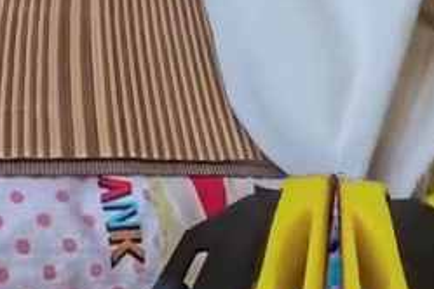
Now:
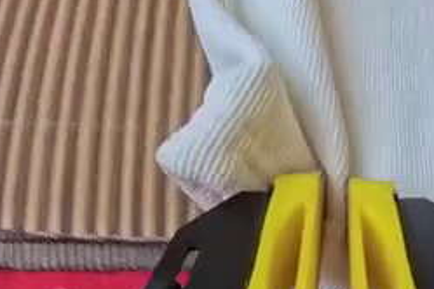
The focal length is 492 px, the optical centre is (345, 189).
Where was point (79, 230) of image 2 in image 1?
out of view
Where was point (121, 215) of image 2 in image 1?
out of view
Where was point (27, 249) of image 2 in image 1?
out of view
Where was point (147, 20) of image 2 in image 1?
out of view
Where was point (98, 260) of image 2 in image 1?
out of view
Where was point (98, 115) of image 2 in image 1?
out of view
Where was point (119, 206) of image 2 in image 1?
out of view
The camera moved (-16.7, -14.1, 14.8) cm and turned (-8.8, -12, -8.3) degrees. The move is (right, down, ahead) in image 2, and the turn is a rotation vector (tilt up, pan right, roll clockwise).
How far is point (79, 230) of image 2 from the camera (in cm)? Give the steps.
Match in image 1: out of view, so can't triangulate
Depth ≈ 20.2 cm
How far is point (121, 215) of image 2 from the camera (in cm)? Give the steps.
Match in image 1: out of view, so can't triangulate
Depth ≈ 21.2 cm
